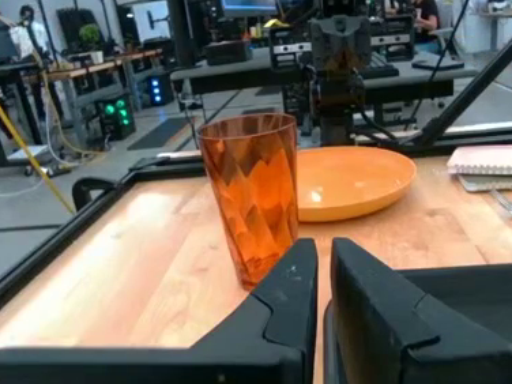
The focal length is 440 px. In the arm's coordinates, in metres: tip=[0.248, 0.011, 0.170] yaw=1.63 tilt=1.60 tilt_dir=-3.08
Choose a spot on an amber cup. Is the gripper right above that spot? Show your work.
Amber cup: at (247, 142)
Where the gripper would land: below the picture
Gap right in the picture ≈ -0.042 m
Gap up in the picture ≈ 0.248 m
Picture right, in the arm's axes = (cos(yaw), sin(yaw)) = (cos(1.63), sin(1.63)) = (-0.059, 0.998)
Picture up, in the arm's axes = (-sin(yaw), cos(yaw)) = (-0.998, -0.059)
Move = gap right × picture right + gap up × picture up = -0.042 × (-0.059, 0.998) + 0.248 × (-0.998, -0.059) = (-0.245, -0.057) m
Goal = tip + move = (0.248, 0.011) + (-0.245, -0.057) = (0.003, -0.046) m
Distance to move = √((-0.245)² + (-0.057)²) = 0.252 m
Lined up (within 0.02 m)? 0.252 ≥ 0.02, so no
